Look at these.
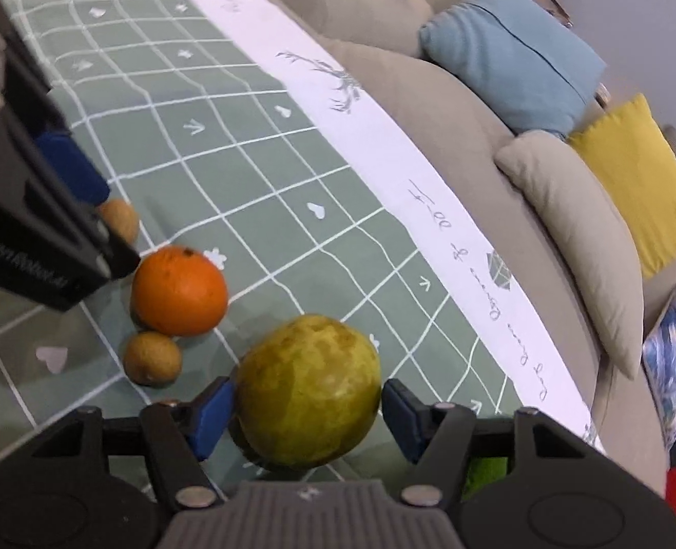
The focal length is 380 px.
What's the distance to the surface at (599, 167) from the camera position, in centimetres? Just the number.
77.5
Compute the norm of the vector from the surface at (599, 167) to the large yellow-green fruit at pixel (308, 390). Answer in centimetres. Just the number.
97.8
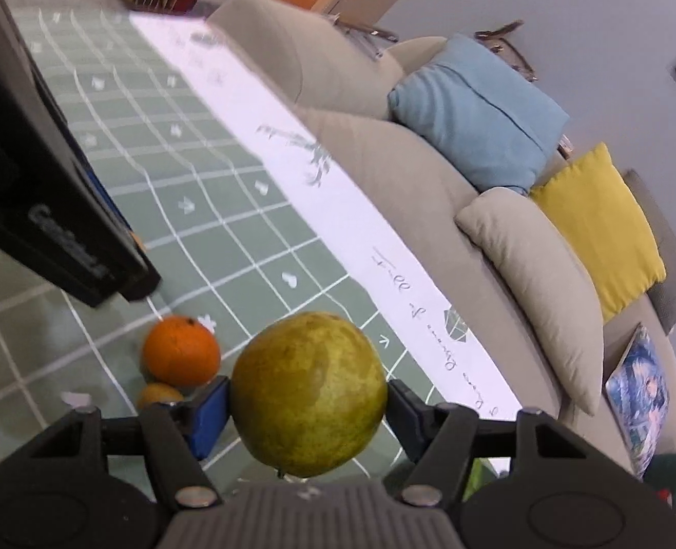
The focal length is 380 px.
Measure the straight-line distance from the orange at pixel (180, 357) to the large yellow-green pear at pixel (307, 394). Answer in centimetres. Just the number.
10.0
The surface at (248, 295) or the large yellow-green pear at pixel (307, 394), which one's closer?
large yellow-green pear at pixel (307, 394)
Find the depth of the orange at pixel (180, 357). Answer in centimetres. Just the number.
18.3
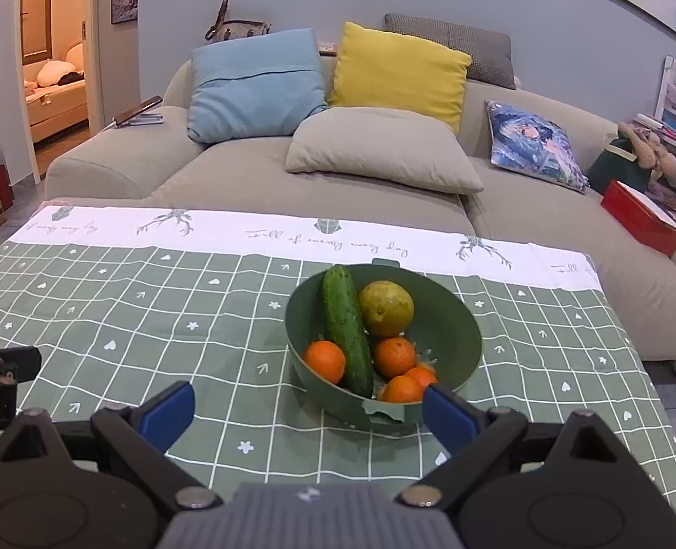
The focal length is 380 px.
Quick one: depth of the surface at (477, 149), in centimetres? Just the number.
124.8
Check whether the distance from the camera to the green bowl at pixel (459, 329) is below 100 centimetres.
yes
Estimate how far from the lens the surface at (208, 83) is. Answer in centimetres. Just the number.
108.2
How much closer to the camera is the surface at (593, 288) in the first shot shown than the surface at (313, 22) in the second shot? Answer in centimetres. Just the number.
17.5
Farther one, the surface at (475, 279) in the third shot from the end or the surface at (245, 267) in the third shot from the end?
surface at (475, 279) in the third shot from the end
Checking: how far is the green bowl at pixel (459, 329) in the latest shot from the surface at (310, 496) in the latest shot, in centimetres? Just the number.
36.9
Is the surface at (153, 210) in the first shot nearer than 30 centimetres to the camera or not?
yes
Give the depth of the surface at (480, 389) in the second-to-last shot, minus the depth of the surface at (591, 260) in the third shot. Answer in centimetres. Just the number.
-26.8
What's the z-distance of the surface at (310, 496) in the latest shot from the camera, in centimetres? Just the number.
5.2
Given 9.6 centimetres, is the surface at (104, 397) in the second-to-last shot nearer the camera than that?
no
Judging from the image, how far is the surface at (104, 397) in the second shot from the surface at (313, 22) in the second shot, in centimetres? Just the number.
80.3
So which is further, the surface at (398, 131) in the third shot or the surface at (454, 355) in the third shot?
surface at (398, 131) in the third shot
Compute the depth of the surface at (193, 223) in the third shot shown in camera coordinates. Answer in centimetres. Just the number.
65.7
